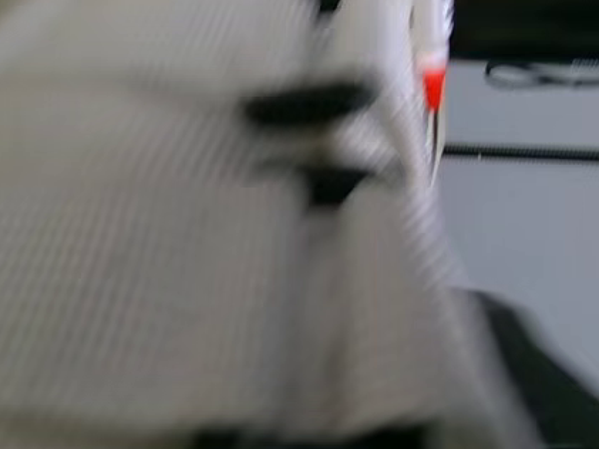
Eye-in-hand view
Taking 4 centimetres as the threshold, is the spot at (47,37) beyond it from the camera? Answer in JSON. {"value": true}
